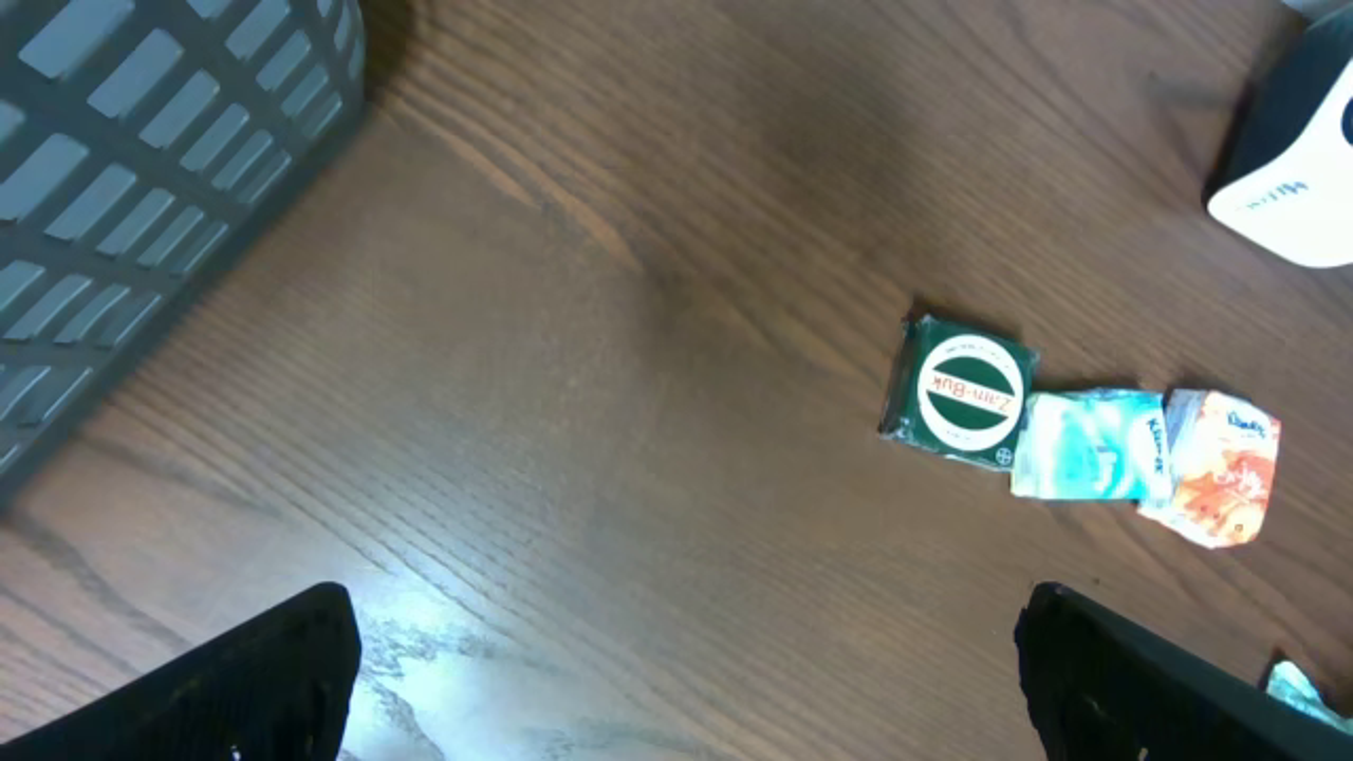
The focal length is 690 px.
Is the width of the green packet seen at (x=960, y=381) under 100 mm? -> Yes.
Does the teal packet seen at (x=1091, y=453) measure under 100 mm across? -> Yes.
